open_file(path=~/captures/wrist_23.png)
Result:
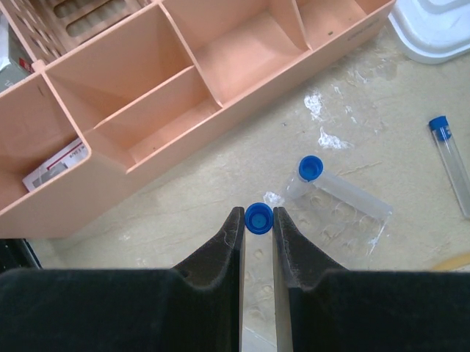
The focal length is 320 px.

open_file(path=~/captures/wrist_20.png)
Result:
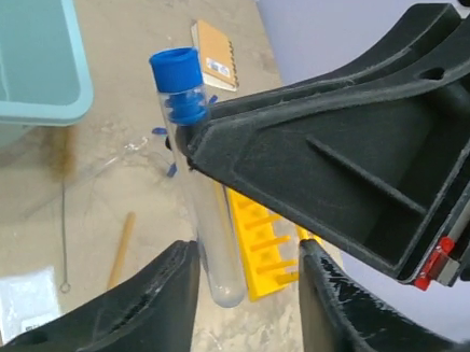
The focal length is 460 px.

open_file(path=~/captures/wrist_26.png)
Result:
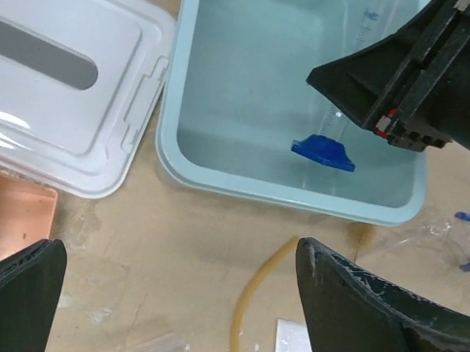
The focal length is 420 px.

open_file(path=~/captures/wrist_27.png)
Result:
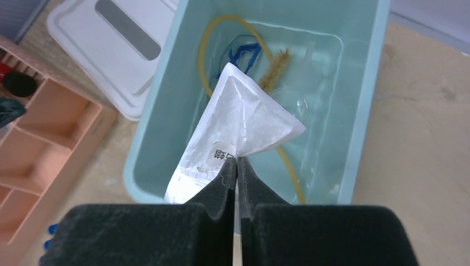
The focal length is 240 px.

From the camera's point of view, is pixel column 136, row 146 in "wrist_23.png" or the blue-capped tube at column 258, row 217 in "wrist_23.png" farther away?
pixel column 136, row 146 in "wrist_23.png"
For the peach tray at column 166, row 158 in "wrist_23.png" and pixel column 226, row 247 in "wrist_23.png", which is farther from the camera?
peach tray at column 166, row 158 in "wrist_23.png"
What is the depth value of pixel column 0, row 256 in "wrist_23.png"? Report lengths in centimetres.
26.4
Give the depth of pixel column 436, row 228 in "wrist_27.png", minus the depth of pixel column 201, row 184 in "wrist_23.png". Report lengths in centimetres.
5.8
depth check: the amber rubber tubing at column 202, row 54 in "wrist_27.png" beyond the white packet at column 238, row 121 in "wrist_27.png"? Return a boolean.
true
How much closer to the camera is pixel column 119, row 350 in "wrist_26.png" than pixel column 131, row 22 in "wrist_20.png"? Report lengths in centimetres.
29.1
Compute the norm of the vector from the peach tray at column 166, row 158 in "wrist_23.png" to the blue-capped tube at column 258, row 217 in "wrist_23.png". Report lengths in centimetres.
12.8
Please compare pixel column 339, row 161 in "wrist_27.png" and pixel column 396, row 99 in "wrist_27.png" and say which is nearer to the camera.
pixel column 339, row 161 in "wrist_27.png"
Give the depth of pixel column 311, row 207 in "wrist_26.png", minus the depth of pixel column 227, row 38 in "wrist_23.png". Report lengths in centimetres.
4.5
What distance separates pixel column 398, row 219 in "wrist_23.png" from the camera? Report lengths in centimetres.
24.1
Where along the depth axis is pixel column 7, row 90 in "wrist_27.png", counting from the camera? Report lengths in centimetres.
41.4
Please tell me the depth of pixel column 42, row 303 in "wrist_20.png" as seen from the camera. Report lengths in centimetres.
44.4
